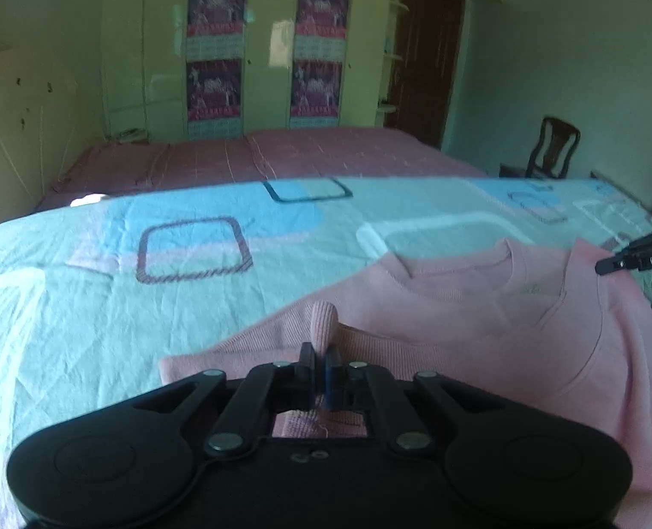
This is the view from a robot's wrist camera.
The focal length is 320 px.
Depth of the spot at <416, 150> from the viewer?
5.0 feet.

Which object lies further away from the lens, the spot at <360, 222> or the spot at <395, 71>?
The spot at <395, 71>.

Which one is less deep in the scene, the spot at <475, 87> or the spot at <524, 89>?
The spot at <524, 89>.

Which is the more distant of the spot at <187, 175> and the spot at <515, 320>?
The spot at <187, 175>.

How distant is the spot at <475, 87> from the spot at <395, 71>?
3.0 feet.

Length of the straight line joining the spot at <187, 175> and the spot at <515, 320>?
4.2 feet.

